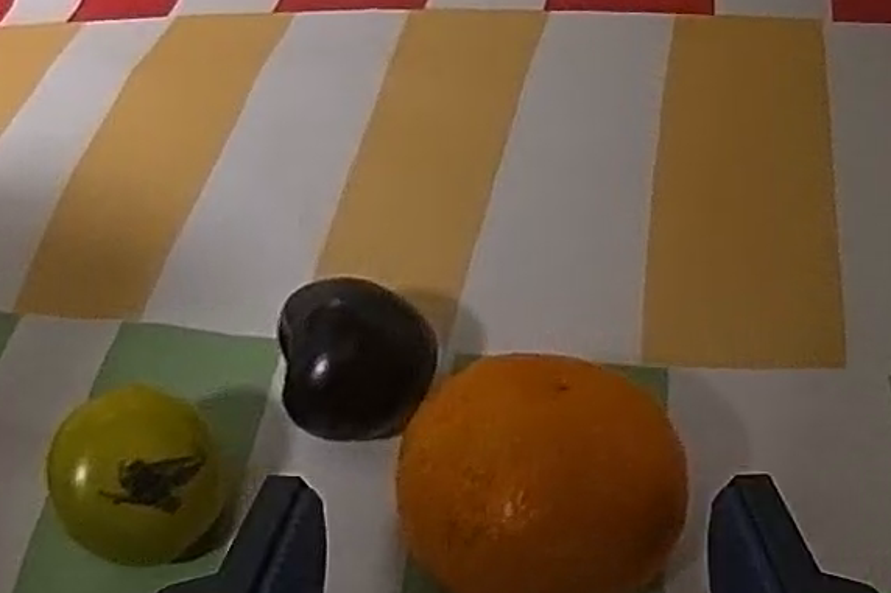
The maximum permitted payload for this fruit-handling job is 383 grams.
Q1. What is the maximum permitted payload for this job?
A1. The maximum permitted payload is 383 grams.

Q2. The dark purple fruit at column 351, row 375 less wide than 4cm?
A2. yep

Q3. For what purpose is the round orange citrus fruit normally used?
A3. Eating or juicing

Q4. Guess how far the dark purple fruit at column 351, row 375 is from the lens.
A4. 14.6cm or so.

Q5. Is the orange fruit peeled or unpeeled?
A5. Unpeeled

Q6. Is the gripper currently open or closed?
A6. Open

